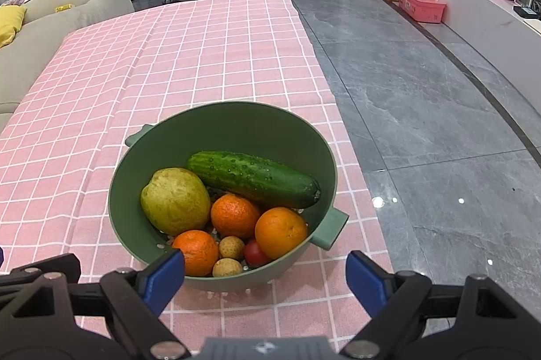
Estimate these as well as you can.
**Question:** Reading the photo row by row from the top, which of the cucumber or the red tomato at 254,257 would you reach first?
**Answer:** The cucumber

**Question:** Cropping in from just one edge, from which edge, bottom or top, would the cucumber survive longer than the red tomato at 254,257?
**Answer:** Bottom

